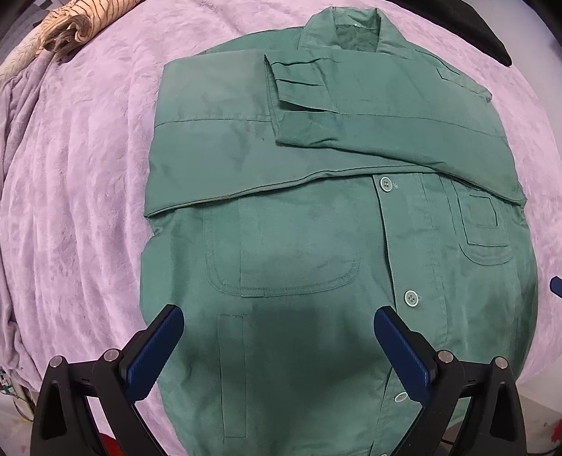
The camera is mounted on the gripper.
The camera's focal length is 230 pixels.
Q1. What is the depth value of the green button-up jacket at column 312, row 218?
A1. About 199 mm.

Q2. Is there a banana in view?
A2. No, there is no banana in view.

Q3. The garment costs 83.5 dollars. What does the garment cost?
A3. 83.5 dollars

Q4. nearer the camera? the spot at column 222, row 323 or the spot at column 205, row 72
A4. The spot at column 222, row 323.

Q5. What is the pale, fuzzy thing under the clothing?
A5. A pinkish-lilac blanket

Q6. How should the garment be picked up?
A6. Pinch a fabric edge gently

